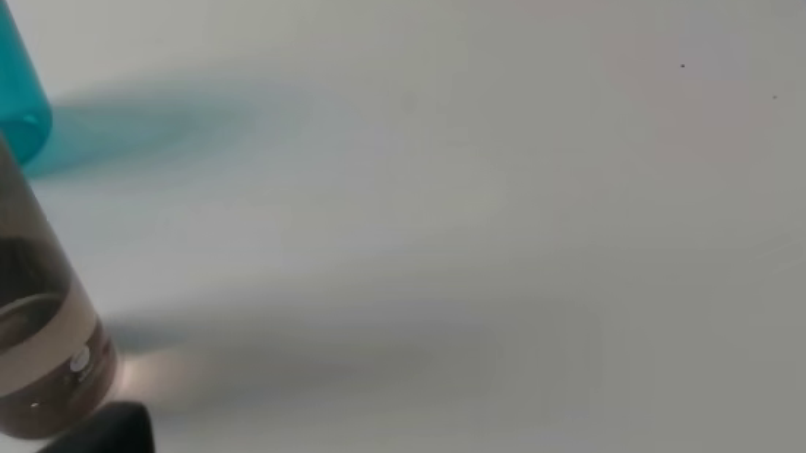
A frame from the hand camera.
(1) When a scanner sweeps this picture from top to bottom, does it reach the bottle located at x=38, y=329 later than the cup located at x=16, y=95?
Solution: yes
(2) Which is safer from a crop that removes the bottom part of the photo, the bottle located at x=38, y=329 or the cup located at x=16, y=95?
Solution: the cup
